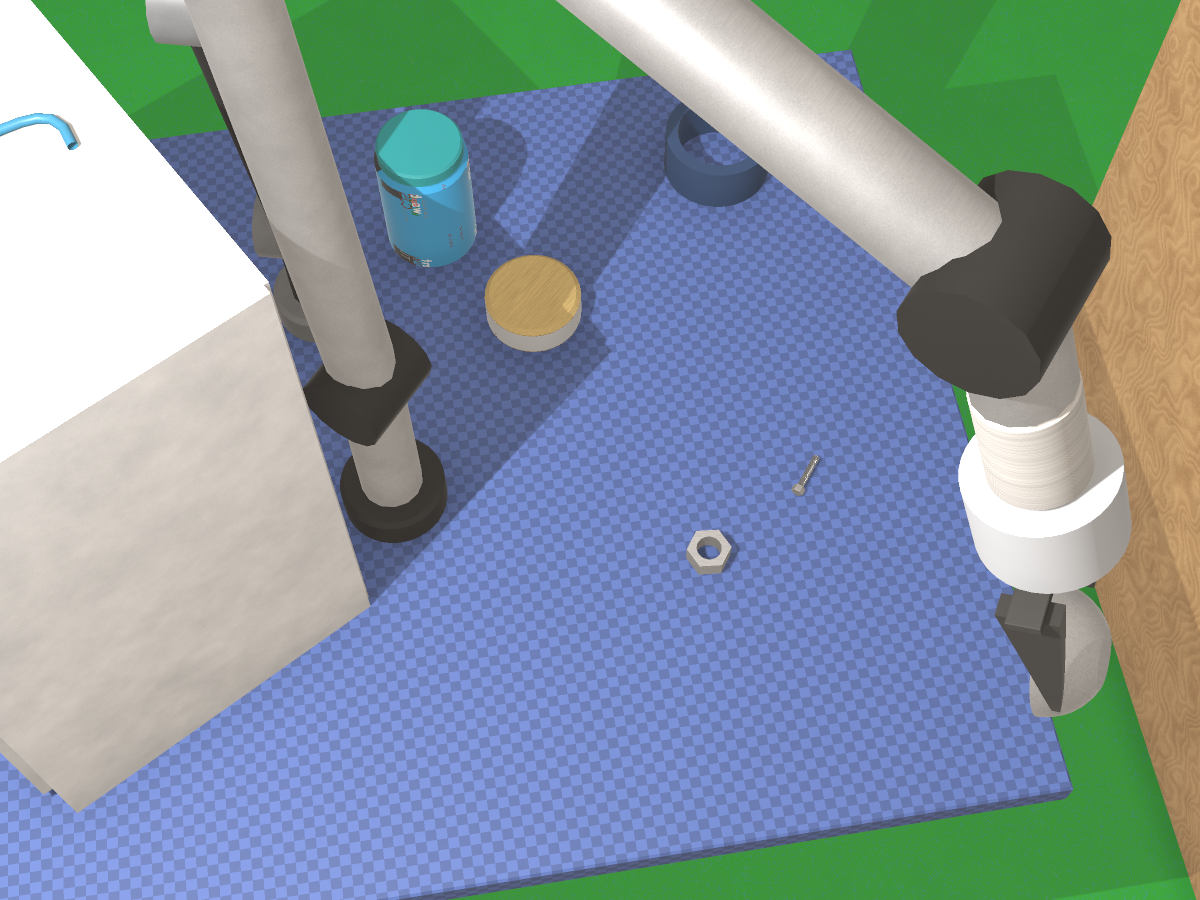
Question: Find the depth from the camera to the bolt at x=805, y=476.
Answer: ~1.42 m

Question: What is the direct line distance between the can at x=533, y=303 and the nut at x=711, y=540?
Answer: ~0.27 m

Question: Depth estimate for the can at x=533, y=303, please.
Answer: ~1.47 m

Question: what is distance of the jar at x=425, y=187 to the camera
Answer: ~1.43 m

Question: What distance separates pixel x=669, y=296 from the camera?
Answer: ~1.52 m

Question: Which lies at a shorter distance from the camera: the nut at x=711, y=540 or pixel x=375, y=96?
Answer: the nut at x=711, y=540

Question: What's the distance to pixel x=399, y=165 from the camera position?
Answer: ~1.42 m

